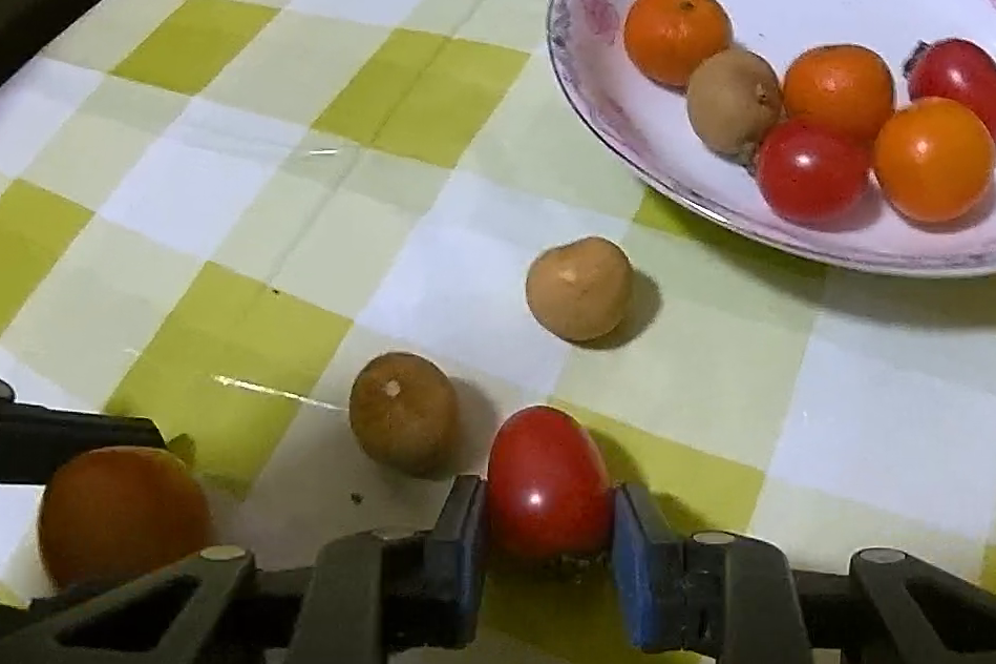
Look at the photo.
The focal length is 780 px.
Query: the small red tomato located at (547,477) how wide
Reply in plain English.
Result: The small red tomato located at (547,477) is roughly 22 millimetres across.
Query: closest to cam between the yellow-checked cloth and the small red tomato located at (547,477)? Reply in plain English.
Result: Of the yellow-checked cloth and the small red tomato located at (547,477), the lower depth value goes to the small red tomato.
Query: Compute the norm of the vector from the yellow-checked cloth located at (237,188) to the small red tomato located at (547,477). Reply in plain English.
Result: The distance from the yellow-checked cloth located at (237,188) to the small red tomato located at (547,477) is 154 millimetres.
